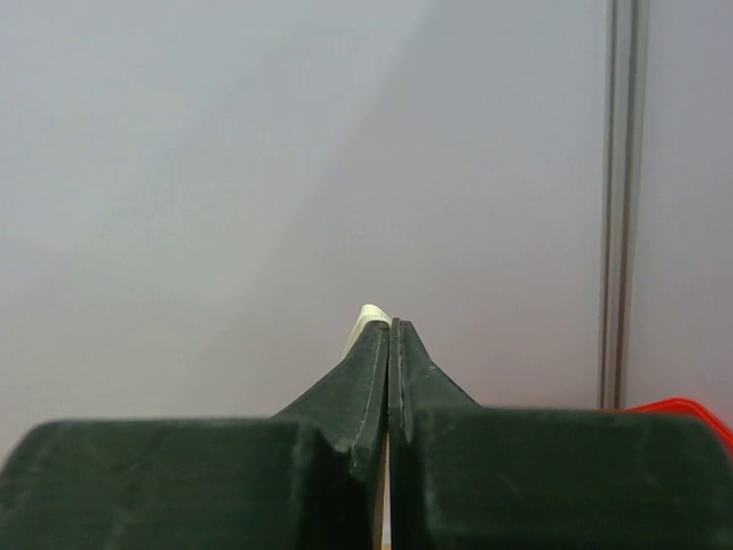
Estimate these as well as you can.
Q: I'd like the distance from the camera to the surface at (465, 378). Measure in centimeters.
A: 65.5 centimeters
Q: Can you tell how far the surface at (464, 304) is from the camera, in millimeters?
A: 612 millimeters
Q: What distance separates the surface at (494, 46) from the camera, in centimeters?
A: 48.9 centimeters
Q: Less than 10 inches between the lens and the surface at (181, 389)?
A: Nope
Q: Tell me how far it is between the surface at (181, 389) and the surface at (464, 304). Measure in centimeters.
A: 36.3 centimeters
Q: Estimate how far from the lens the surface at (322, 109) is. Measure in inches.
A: 19.6 inches
